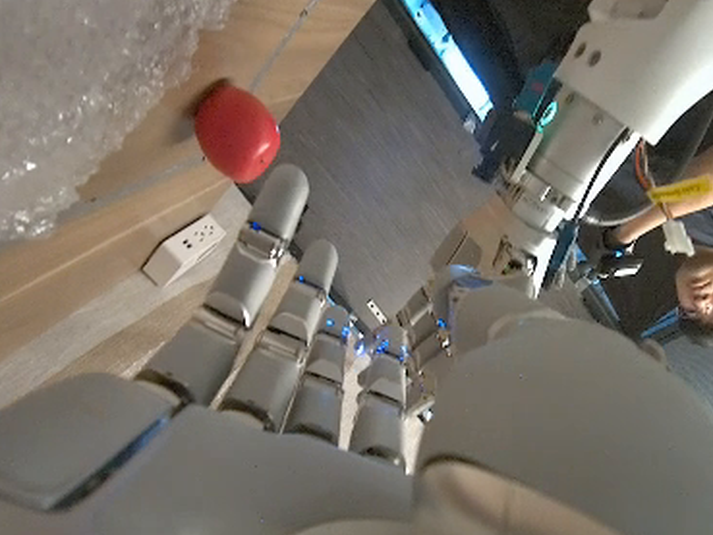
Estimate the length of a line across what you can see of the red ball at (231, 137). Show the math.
Real span ~ 6.7 cm
Endpoints: (210, 159), (263, 106)
Apparent span = sqrt((263 - 210)**2 + (159 - 106)**2) = 75 px
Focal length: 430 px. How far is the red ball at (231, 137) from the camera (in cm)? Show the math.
Distance from the camera = focal length * real span / apparent span = 430 * 6.7 / 75 = 38.4 cm
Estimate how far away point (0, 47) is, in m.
0.18
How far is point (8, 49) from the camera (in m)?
0.18
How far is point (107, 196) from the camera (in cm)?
38.6
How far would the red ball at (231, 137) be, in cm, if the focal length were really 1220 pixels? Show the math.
Distance from the camera = focal length * real span / apparent span = 1220 * 6.7 / 75 = 109.0 cm
